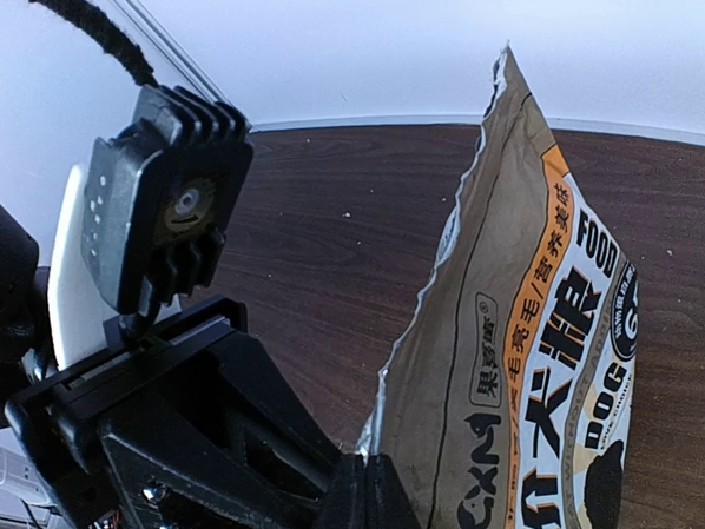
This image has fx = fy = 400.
Prompt: what depth is the spot at pixel [272, 442] at
Response: 109 millimeters.

Prompt: depth from camera for the spot at pixel [350, 435]
Response: Close to 403 millimeters.

Prompt: Give me the range from the camera to the spot at pixel [465, 443].
Response: 110 millimeters.

Prompt: Tell me if the spot at pixel [559, 112] is beyond 900 millimeters from the camera. (yes/no)
Response: No

Prompt: Find the distance between the spot at pixel [198, 39] and the camera.
Response: 630 millimeters or so.

Prompt: Would you say the spot at pixel [634, 28] lies more than 120 millimeters from where the camera is? (yes/no)
Response: Yes

Prompt: Compute the norm of the vector from the spot at pixel [634, 28] to the spot at pixel [272, 442].
Response: Best guess: 492 millimeters.

Prompt: what is distance of the spot at pixel [353, 316] to the camera
Response: The depth is 474 millimeters.

